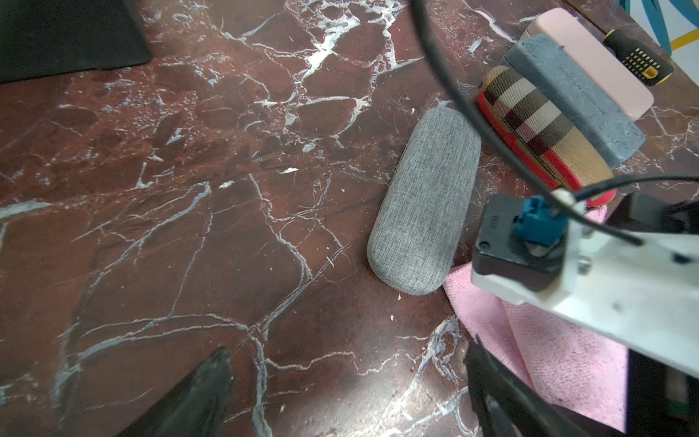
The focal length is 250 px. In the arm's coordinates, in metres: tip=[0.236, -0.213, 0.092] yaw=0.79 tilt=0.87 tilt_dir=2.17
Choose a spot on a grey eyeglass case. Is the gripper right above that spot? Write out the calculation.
Grey eyeglass case: pixel (423, 200)
Going straight down, the gripper lands at: (323, 340)
Error right in the picture: about 0.067 m
Error up in the picture: about 0.090 m
Picture right, in the arm's axes = (cos(yaw), sin(yaw)) = (cos(0.79), sin(0.79)) = (0.704, 0.710)
Picture up, in the arm's axes = (-sin(yaw), cos(yaw)) = (-0.710, 0.704)
Move = error right * picture right + error up * picture up = 0.067 * (0.704, 0.710) + 0.090 * (-0.710, 0.704) = (-0.017, 0.111) m
Target = tip + move = (0.236, -0.213) + (-0.017, 0.111) = (0.219, -0.102) m
Distance to move = sqrt((-0.017)^2 + 0.111^2) = 0.112 m
Lined up (within 0.02 m)? 0.112 >= 0.02, so no
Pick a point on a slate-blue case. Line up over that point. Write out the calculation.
Slate-blue case: pixel (574, 99)
Going straight down, the gripper lands at: (323, 340)
Error right in the picture: about 0.253 m
Error up in the picture: about 0.215 m
Picture right, in the arm's axes = (cos(yaw), sin(yaw)) = (cos(0.79), sin(0.79)) = (0.704, 0.710)
Picture up, in the arm's axes = (-sin(yaw), cos(yaw)) = (-0.710, 0.704)
Move = error right * picture right + error up * picture up = 0.253 * (0.704, 0.710) + 0.215 * (-0.710, 0.704) = (0.025, 0.331) m
Target = tip + move = (0.236, -0.213) + (0.025, 0.331) = (0.261, 0.118) m
Distance to move = sqrt(0.025^2 + 0.331^2) = 0.332 m
Lined up already (within 0.02 m)? 0.332 >= 0.02, so no
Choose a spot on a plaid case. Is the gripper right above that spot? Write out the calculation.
Plaid case: pixel (536, 128)
Going straight down, the gripper lands at: (323, 340)
Error right in the picture: about 0.191 m
Error up in the picture: about 0.168 m
Picture right, in the arm's axes = (cos(yaw), sin(yaw)) = (cos(0.79), sin(0.79)) = (0.704, 0.710)
Picture up, in the arm's axes = (-sin(yaw), cos(yaw)) = (-0.710, 0.704)
Move = error right * picture right + error up * picture up = 0.191 * (0.704, 0.710) + 0.168 * (-0.710, 0.704) = (0.015, 0.254) m
Target = tip + move = (0.236, -0.213) + (0.015, 0.254) = (0.251, 0.041) m
Distance to move = sqrt(0.015^2 + 0.254^2) = 0.254 m
Lined up (within 0.02 m)? 0.254 >= 0.02, so no
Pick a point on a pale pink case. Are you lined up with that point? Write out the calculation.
Pale pink case: pixel (590, 60)
Going straight down, the gripper lands at: (323, 340)
Error right in the picture: about 0.305 m
Error up in the picture: about 0.281 m
Picture right, in the arm's axes = (cos(yaw), sin(yaw)) = (cos(0.79), sin(0.79)) = (0.704, 0.710)
Picture up, in the arm's axes = (-sin(yaw), cos(yaw)) = (-0.710, 0.704)
Move = error right * picture right + error up * picture up = 0.305 * (0.704, 0.710) + 0.281 * (-0.710, 0.704) = (0.015, 0.414) m
Target = tip + move = (0.236, -0.213) + (0.015, 0.414) = (0.251, 0.201) m
Distance to move = sqrt(0.015^2 + 0.414^2) = 0.414 m
Lined up (within 0.02 m)? 0.414 >= 0.02, so no
